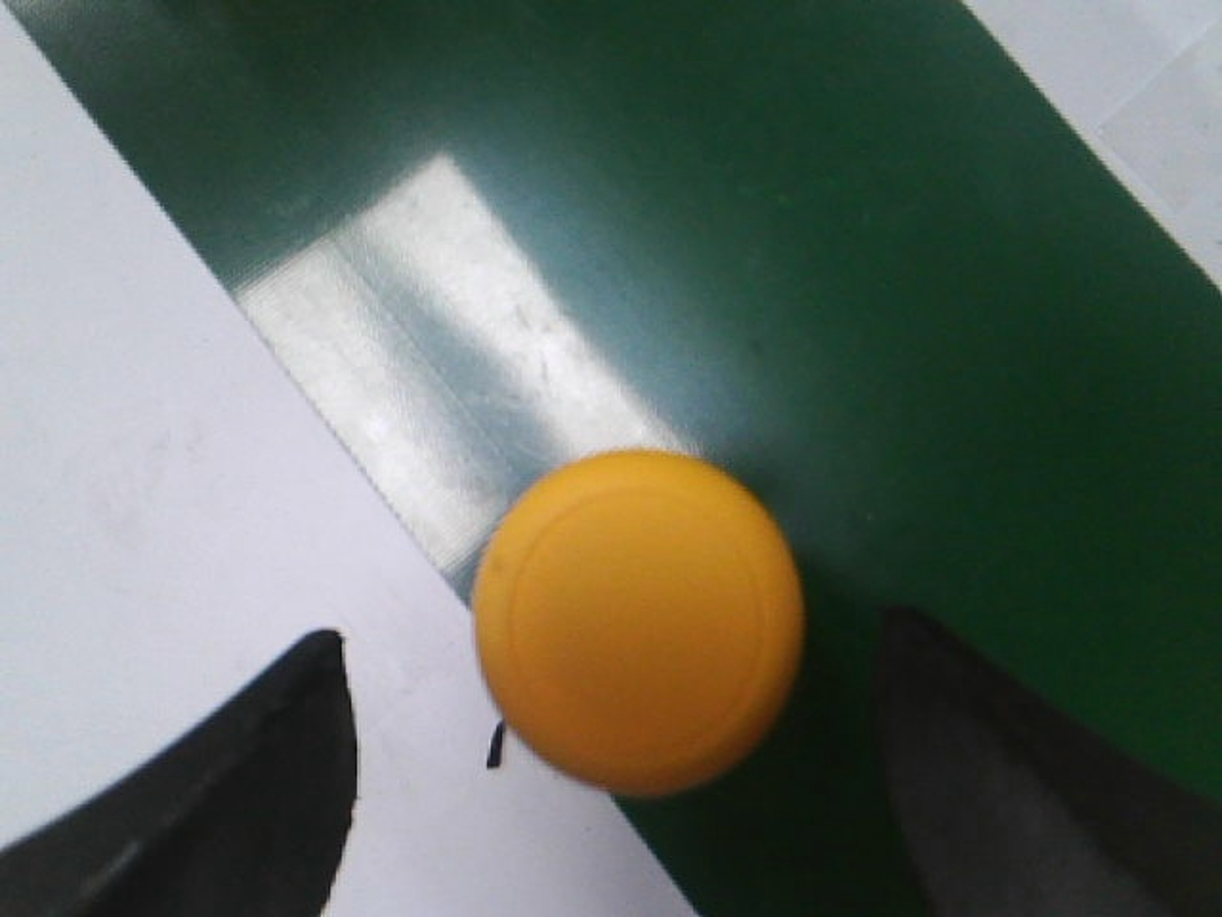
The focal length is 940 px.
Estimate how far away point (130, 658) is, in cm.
25.6
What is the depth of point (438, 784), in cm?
25.0
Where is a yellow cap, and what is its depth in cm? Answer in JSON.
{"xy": [640, 619], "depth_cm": 10.5}
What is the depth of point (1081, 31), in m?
0.25
